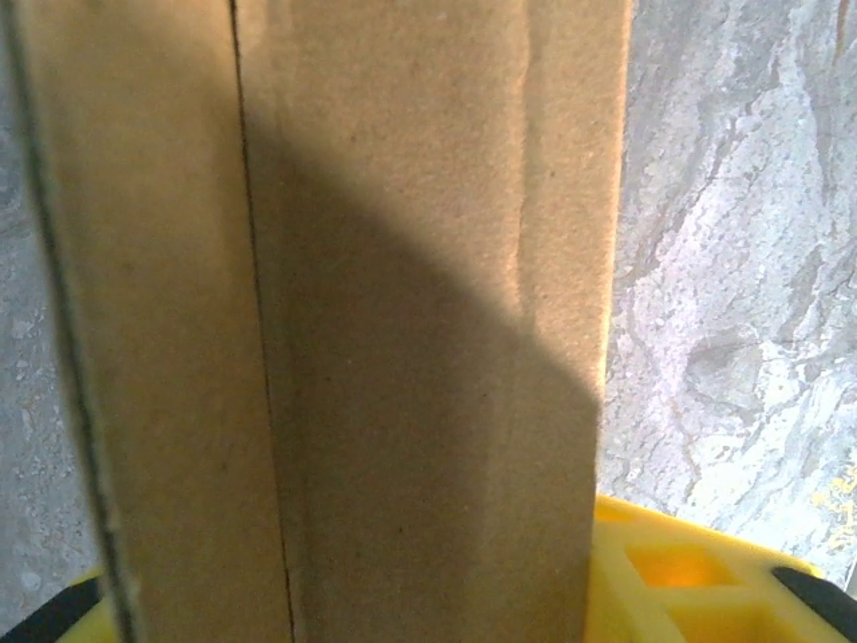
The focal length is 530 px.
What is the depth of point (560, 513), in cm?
6.6
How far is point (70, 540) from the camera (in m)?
0.241
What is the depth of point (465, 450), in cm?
6.3
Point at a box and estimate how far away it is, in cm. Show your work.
Pixel: (328, 217)
Endpoints: (58, 321), (605, 321)
Apparent span = 605 - 58 = 547 px
Real span: about 5.5 cm
Depth = focal length * real span / apparent span = 530 * 5.5 / 547 = 5.3 cm
